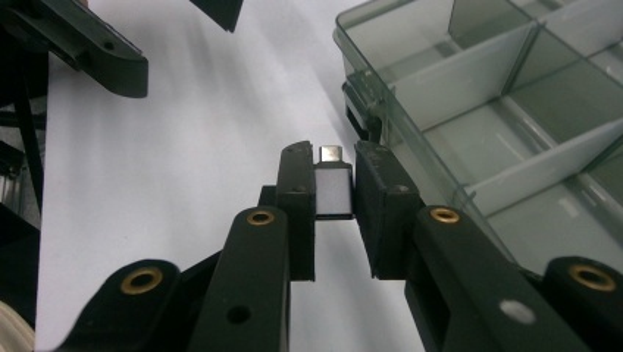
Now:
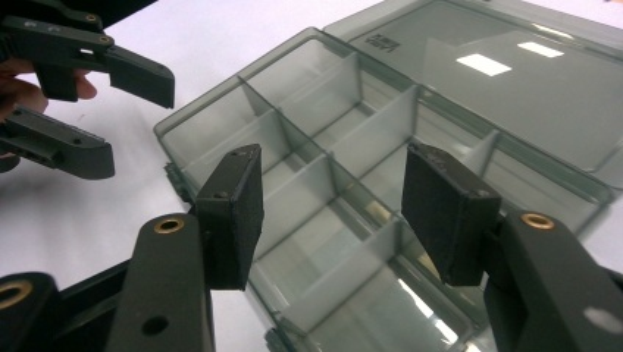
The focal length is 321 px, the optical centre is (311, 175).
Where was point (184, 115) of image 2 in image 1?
[376, 9]
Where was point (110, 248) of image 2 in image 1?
[242, 166]
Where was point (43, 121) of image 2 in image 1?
moved
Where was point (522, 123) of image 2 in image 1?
out of view
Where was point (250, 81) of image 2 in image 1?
out of view
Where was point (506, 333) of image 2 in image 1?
on the gripper
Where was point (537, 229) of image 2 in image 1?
on the gripper
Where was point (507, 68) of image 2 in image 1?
out of view
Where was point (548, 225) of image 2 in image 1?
on the gripper
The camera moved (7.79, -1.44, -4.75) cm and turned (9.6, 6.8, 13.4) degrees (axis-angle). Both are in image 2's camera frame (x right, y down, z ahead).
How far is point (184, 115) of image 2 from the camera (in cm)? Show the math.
Same point in image 1: (376, 9)
Lens distortion: small
With the camera's turn undone = (376, 9) rotated by (-9.6, -6.8, -13.4) degrees = (303, 68)
Disparity in x = 303 − 184 = 119 px
Pixels from centre = 303 − 311 = -8 px
Depth = (focal length × move right − pixels from centre × move ahead) / disparity = (321 × 7.79 − (-8) × (-4.75)) / 119 = (2500.59 − 38) / 119 = 2462.59 / 119 = 20.7 cm
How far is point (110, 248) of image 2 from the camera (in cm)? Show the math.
Same point in image 1: (242, 166)
Lens distortion: small
With the camera's turn undone = (242, 166) rotated by (-9.6, -6.8, -13.4) degrees = (206, 242)
Disparity in x = 206 − 110 = 96 px
Pixels from centre = 206 − 311 = -105 px
Depth = (focal length × move right − pixels from centre × move ahead) / disparity = (321 × 7.79 − (-105) × (-4.75)) / 96 = (2500.59 − 498.75) / 96 = 2001.84 / 96 = 20.9 cm
